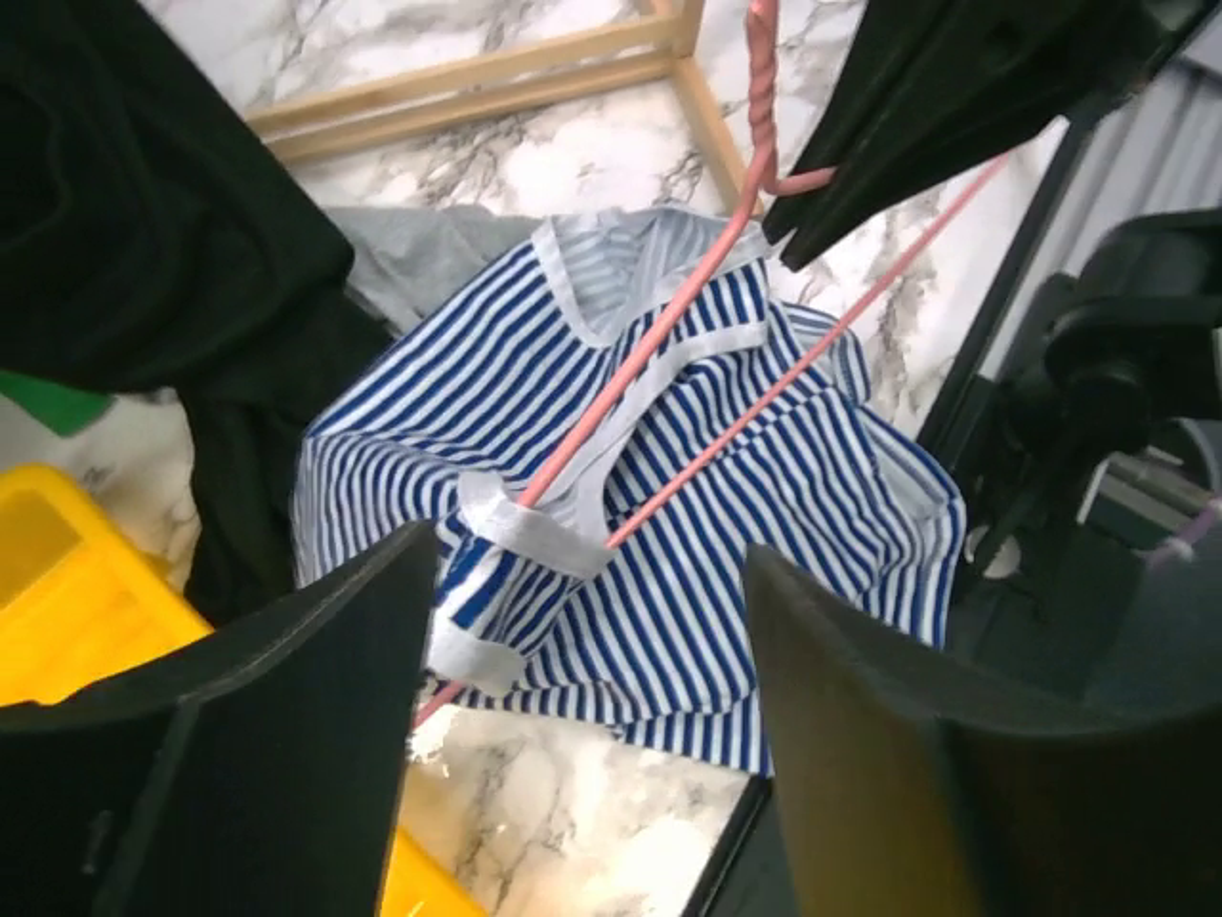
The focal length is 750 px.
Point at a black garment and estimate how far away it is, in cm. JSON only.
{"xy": [167, 258], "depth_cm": 29.8}
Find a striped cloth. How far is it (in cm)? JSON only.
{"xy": [854, 524], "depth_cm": 38.1}
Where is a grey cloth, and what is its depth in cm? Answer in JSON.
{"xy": [417, 253], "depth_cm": 40.6}
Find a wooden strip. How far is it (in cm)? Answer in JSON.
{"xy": [596, 77], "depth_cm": 47.8}
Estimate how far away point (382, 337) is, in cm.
37.0
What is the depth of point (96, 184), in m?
0.278
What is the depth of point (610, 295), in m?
0.427
